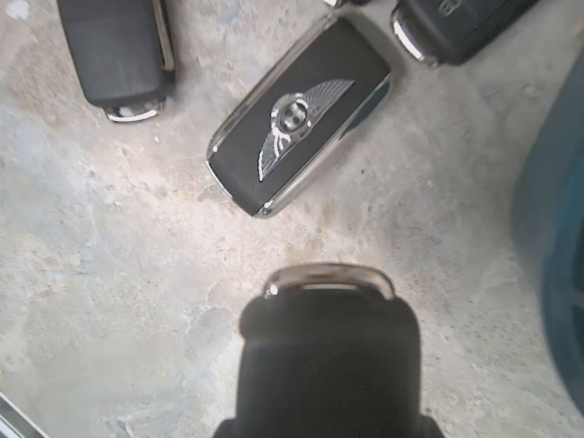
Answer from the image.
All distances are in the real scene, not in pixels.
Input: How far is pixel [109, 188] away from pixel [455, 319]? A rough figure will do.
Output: About 14 cm, straight-line.
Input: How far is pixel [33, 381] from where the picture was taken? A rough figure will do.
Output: Pixel [33, 381] sits about 21 cm away.
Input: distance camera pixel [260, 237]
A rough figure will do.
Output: The camera is 18 cm from pixel [260, 237].
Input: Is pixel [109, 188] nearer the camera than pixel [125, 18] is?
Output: nope
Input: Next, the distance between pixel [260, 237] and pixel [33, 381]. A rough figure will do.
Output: Looks like 12 cm.
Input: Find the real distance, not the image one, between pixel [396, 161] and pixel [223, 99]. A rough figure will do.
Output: Somewhere around 7 cm.
